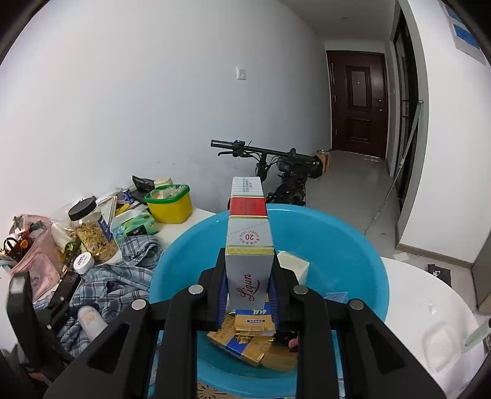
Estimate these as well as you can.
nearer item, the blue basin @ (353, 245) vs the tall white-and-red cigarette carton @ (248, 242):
the tall white-and-red cigarette carton
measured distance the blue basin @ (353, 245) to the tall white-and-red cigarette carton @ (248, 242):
10 inches
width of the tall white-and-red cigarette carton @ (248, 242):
1 inch
